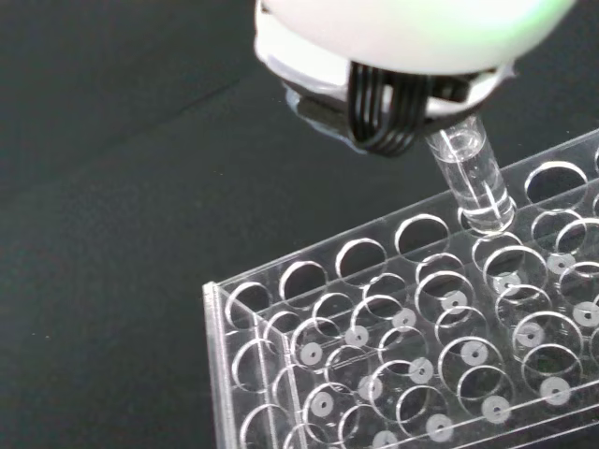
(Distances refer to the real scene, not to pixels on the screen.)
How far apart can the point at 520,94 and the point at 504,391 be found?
6.06 inches

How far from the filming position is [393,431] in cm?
24.7

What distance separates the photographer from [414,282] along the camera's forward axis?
0.273 metres

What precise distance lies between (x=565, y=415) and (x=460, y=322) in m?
0.055

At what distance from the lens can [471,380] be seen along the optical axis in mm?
244

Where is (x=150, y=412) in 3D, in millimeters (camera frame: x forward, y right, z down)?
(302, -80, 98)

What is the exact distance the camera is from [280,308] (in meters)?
0.290

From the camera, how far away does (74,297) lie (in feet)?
1.191

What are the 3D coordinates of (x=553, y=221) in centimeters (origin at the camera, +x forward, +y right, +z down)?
(26.0, 11.3, -0.2)

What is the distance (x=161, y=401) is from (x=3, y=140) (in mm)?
297

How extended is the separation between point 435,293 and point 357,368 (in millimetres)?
50

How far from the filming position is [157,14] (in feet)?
1.553

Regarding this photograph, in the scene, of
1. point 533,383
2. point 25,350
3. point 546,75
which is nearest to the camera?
point 533,383

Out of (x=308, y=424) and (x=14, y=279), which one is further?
(x=14, y=279)

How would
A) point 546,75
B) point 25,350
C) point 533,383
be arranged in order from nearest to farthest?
point 533,383, point 546,75, point 25,350

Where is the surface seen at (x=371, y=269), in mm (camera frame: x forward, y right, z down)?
(284, 34, 22)

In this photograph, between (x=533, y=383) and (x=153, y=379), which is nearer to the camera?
(x=533, y=383)

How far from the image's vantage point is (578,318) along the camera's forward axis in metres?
0.238

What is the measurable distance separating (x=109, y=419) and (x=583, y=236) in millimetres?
254

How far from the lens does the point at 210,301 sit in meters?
0.228

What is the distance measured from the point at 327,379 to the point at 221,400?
0.241 feet

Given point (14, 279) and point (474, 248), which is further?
point (14, 279)

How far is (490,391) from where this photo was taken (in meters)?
0.239
